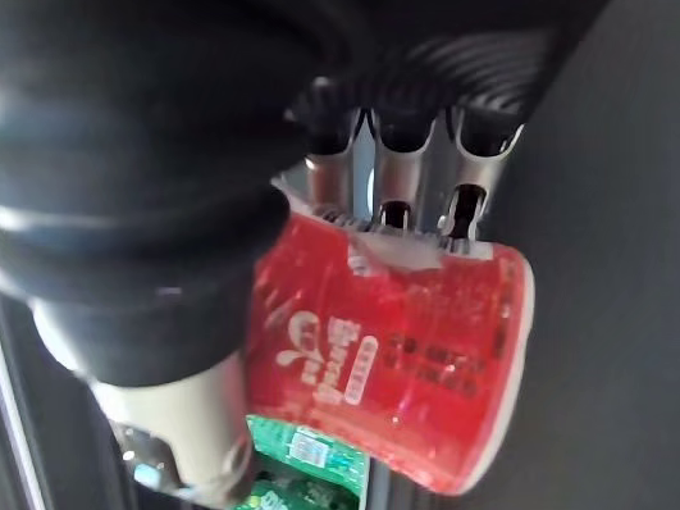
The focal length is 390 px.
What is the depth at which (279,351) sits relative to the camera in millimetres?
92

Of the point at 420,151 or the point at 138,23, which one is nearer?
the point at 138,23

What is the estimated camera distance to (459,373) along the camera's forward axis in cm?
9.0

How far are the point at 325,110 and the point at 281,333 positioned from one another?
2.34 inches

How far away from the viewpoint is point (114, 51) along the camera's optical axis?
40mm

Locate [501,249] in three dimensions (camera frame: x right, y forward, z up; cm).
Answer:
(4.3, 10.6, 0.1)

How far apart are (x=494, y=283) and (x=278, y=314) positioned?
0.054 m

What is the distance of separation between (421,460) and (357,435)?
0.63 inches

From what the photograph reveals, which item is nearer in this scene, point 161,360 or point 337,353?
point 161,360

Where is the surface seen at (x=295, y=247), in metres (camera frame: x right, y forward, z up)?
(-0.012, 0.100, 0.002)

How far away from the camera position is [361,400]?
0.090 meters

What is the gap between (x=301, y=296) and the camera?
0.096 m

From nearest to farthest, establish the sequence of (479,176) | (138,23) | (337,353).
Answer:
(138,23) → (337,353) → (479,176)

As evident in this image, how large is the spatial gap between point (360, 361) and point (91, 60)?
76mm

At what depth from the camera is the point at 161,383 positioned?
66 millimetres

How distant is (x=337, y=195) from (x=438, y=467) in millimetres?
95

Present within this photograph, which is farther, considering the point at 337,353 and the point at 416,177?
the point at 416,177

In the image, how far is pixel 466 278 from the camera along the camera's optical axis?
9.8cm

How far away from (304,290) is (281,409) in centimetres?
3.0

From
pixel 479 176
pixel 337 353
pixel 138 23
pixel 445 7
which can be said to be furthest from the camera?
pixel 479 176

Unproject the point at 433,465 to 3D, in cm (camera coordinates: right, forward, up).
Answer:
(2.2, 8.8, -4.9)

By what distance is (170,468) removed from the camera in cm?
7.6

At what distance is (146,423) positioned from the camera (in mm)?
70
